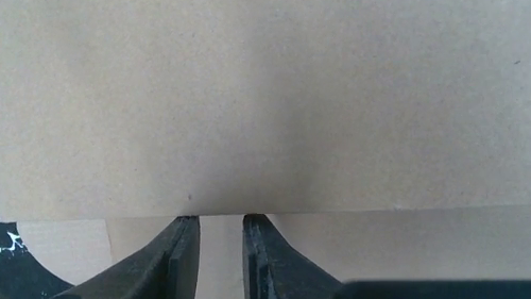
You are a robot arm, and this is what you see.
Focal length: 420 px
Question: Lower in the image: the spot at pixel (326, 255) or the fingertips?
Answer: the spot at pixel (326, 255)

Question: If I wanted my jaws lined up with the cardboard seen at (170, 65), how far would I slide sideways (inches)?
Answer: left: 0.5 in

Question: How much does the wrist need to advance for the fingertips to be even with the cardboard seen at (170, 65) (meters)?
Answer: 0.024 m

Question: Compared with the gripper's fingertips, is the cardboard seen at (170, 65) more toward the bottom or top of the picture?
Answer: top

